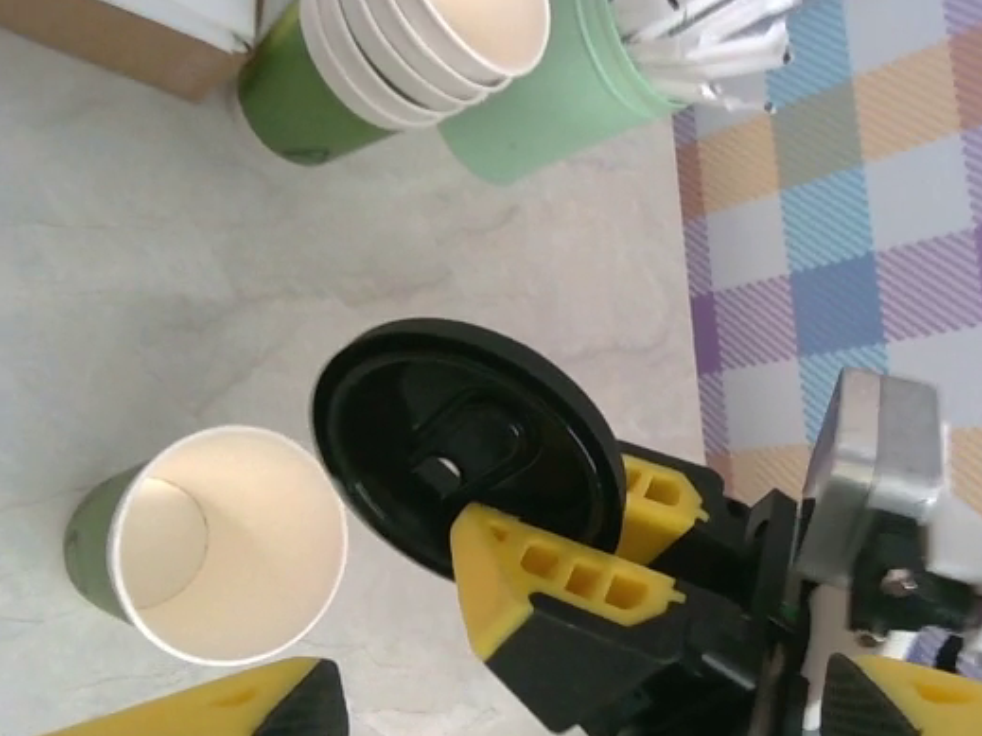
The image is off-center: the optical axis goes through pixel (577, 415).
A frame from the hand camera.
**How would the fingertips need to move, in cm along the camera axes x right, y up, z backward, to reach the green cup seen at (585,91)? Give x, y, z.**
(0.4, 23.4, -36.2)

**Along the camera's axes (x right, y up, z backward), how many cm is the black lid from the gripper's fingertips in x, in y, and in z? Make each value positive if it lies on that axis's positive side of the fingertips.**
(-3.8, 3.5, -10.7)

